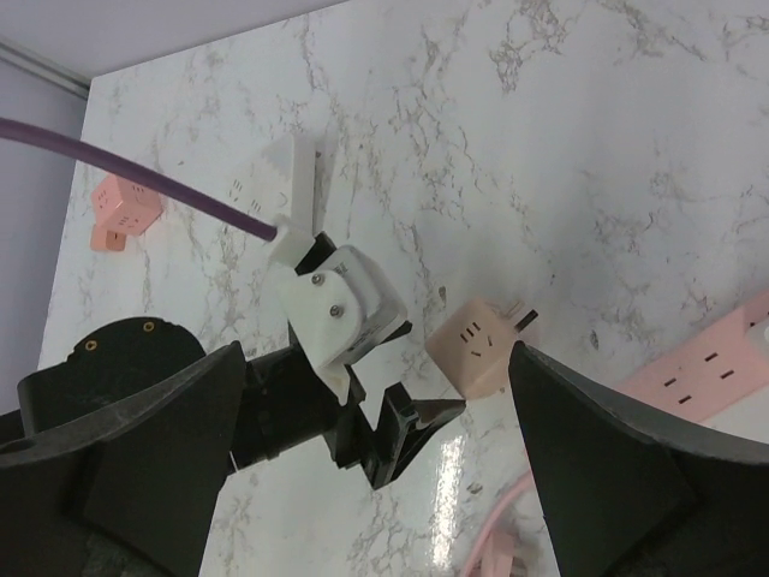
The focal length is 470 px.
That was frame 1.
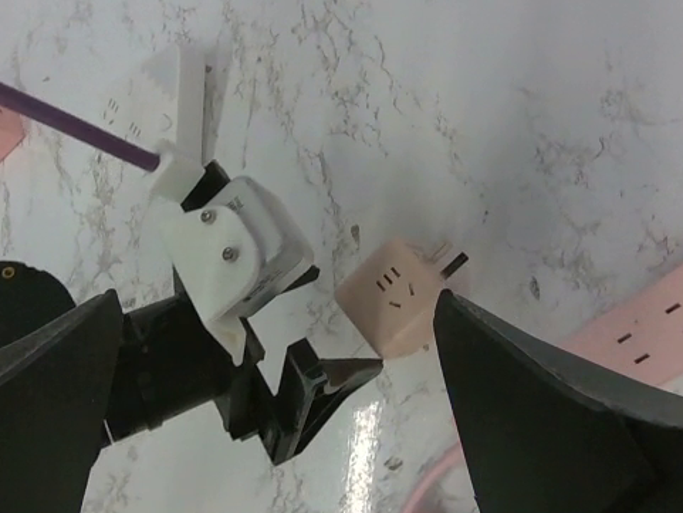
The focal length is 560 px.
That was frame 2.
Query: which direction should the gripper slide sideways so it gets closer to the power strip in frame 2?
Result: Right
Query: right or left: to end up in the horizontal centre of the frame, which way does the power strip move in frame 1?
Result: Left
